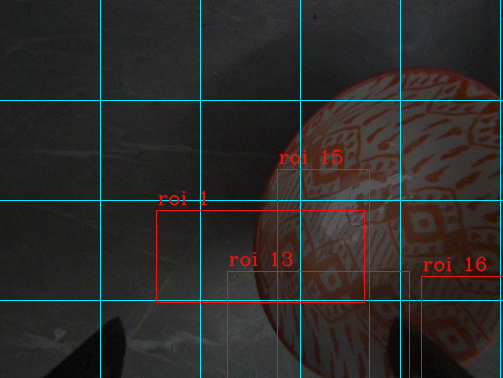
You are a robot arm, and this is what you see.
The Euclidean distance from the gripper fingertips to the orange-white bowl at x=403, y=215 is 10 centimetres.
